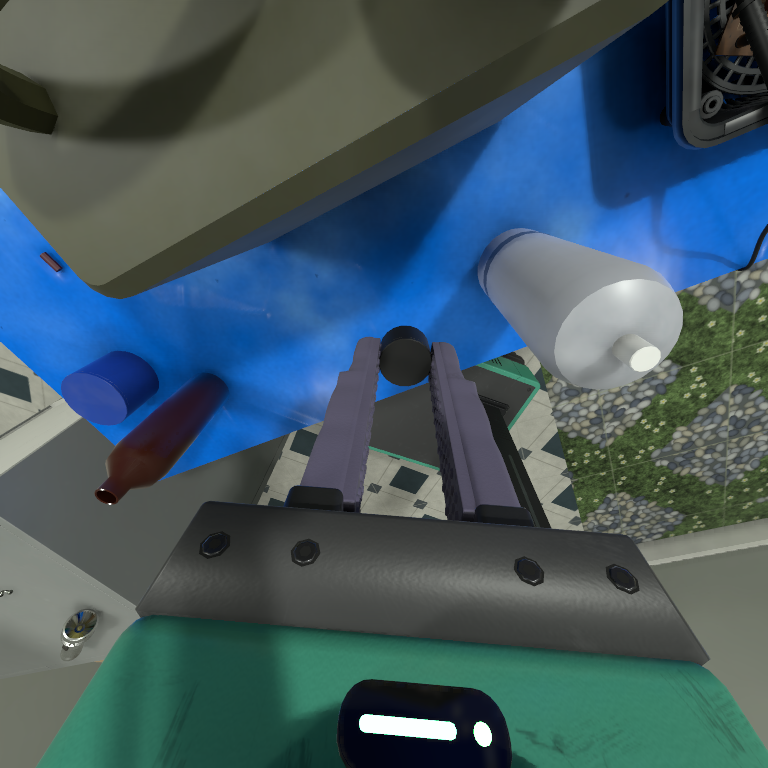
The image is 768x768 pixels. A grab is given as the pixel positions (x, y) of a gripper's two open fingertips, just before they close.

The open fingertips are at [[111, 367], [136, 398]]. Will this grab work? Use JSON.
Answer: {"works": false, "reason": "too_narrow"}

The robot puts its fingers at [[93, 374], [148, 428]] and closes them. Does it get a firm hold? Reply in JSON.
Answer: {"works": false, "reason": "finger_hits_object"}

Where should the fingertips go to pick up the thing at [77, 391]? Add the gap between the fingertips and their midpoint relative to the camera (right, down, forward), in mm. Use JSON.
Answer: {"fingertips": [[81, 354], [148, 413]], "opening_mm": 86, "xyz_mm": [-296, 1, 367]}

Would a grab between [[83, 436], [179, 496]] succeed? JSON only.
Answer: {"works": true}

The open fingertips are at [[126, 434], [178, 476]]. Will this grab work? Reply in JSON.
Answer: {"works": false, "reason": "slips"}

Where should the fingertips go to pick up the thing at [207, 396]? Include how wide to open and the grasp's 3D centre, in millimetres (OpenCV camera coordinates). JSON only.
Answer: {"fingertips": [[110, 443], [162, 484]], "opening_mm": 52, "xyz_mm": [-205, 68, 275]}

